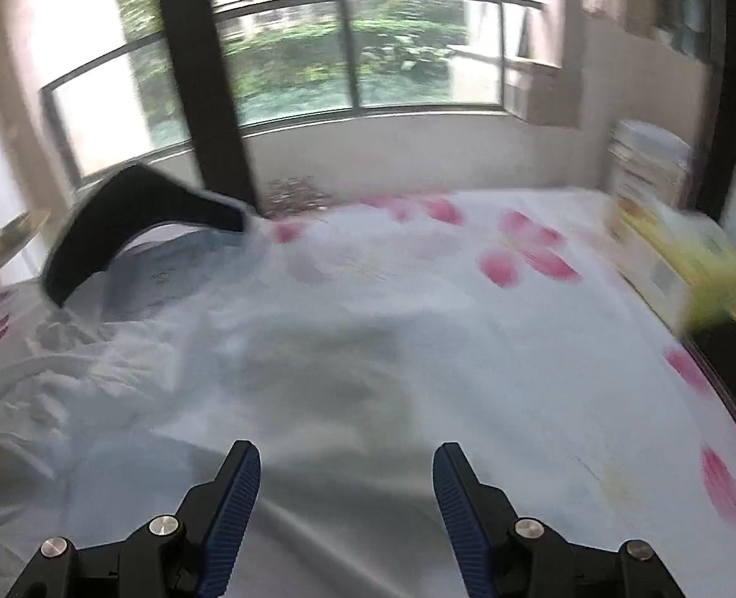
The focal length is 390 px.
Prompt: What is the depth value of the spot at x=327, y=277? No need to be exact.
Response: Approximately 310 millimeters

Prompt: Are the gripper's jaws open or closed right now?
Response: Open

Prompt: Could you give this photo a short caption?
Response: Gripper over white fabric near a window

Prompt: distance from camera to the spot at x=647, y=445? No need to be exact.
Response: Approximately 163 millimeters

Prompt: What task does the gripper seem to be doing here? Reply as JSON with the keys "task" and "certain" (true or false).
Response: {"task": "handling or folding white fabric", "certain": false}

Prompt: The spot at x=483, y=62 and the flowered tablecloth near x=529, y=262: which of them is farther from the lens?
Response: The spot at x=483, y=62

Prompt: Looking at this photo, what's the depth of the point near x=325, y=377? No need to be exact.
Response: Approximately 230 millimeters

